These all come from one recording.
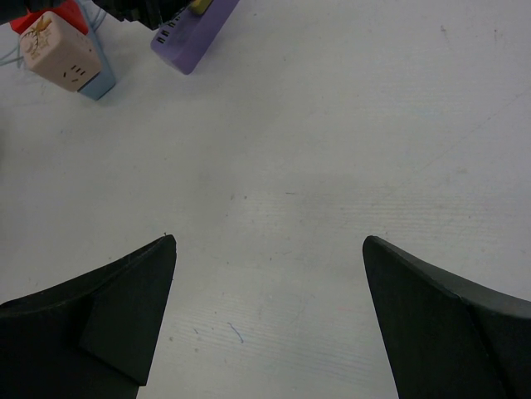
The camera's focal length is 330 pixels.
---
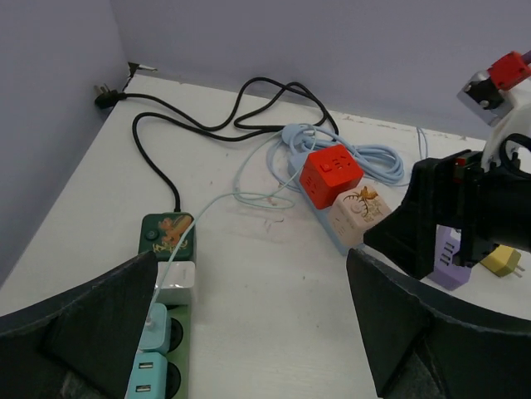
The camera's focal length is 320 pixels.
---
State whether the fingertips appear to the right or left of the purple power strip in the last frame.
left

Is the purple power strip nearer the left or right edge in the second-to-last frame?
left

